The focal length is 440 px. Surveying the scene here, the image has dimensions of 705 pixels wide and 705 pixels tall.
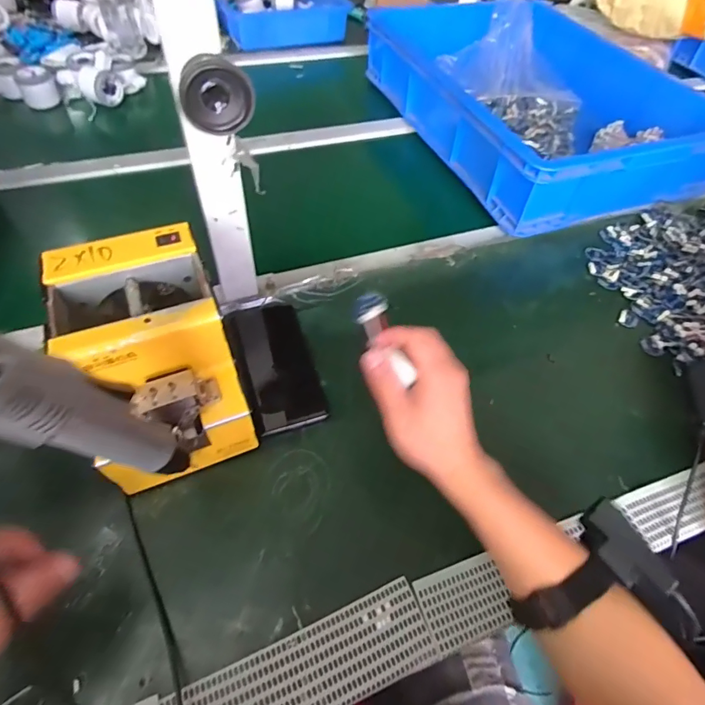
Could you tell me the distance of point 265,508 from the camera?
0.410 metres

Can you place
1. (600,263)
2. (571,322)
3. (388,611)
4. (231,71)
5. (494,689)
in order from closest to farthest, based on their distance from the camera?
(231,71)
(388,611)
(494,689)
(571,322)
(600,263)

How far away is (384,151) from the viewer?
0.802m

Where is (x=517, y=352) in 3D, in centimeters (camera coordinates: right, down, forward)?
(20.5, -0.1, 54.6)

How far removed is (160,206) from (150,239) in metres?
0.484

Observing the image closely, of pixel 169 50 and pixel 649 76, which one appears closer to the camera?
pixel 169 50

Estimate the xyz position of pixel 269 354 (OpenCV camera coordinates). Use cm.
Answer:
(-12.1, 0.2, 65.4)

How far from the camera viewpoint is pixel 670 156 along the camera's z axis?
0.601m

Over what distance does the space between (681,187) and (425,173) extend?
41.4 cm

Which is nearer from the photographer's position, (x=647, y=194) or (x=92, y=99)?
(x=647, y=194)

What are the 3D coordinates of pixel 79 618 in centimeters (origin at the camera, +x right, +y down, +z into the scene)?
(-21.3, 20.7, 35.8)

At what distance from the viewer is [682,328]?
1.808 ft

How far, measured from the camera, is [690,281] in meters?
0.595

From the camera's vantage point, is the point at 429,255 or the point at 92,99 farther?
the point at 92,99

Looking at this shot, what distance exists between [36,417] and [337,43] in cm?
113.4

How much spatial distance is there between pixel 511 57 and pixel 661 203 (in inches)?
14.53

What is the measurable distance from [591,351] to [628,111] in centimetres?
54.3

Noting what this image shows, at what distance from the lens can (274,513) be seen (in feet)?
1.342

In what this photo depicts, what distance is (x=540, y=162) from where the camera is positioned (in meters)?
0.559

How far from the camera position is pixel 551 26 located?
0.858 metres

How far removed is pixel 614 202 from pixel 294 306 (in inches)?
20.68

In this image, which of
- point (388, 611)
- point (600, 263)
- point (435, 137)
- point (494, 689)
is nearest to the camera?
point (388, 611)

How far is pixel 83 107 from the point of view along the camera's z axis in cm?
83.8
